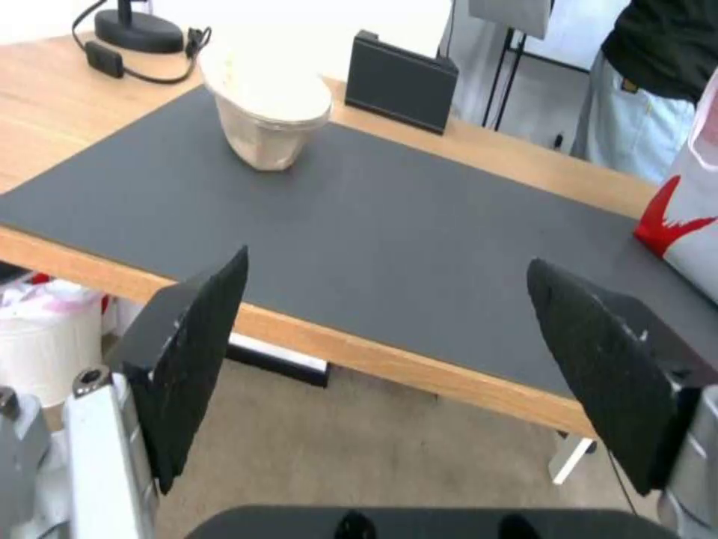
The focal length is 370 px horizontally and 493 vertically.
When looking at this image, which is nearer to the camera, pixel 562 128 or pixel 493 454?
pixel 493 454

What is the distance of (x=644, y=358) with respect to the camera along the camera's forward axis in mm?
82

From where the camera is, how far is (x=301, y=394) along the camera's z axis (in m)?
1.317

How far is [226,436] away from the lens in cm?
115.9

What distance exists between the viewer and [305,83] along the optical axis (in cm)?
47.3

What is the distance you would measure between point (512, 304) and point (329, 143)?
1.011 feet

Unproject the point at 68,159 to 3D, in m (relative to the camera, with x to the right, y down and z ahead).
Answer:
(-0.271, -0.080, 0.337)

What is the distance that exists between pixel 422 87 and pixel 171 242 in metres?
0.524

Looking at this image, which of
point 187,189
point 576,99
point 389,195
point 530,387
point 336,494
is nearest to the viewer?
point 530,387

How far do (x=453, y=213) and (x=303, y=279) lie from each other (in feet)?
0.782

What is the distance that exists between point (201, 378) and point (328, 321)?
7.35 inches

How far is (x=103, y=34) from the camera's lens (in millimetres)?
601

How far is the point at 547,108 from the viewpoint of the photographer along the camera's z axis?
284.6 cm

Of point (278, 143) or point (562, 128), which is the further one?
point (562, 128)

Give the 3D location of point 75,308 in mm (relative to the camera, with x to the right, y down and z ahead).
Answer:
(-711, 67, 906)

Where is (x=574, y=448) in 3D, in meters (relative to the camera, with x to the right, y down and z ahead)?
(0.735, 0.449, 1.230)

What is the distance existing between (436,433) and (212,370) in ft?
4.380

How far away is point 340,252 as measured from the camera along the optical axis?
35.0 centimetres

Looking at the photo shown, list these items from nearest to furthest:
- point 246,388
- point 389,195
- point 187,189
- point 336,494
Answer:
point 187,189
point 389,195
point 336,494
point 246,388

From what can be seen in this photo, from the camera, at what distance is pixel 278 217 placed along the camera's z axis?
1.193ft

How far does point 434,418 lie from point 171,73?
1183 millimetres

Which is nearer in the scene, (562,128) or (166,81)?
(166,81)

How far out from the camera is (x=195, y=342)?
0.310 ft
